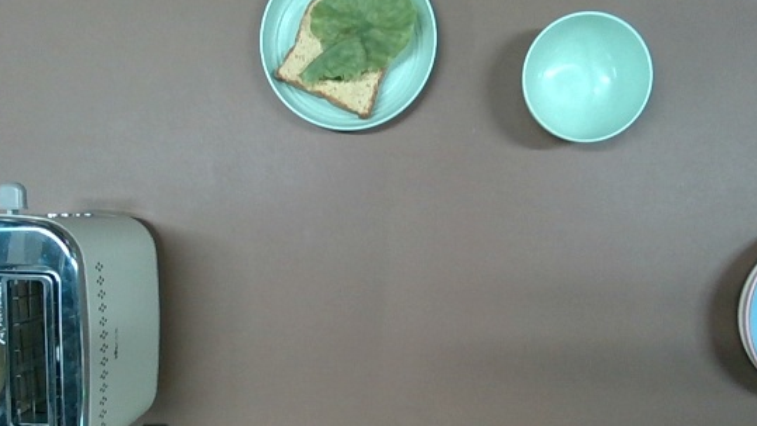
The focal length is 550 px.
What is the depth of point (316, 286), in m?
0.658
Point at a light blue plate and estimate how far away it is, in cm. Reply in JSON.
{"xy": [409, 71], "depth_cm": 62.0}
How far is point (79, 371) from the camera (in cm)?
49.8
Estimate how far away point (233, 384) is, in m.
0.674
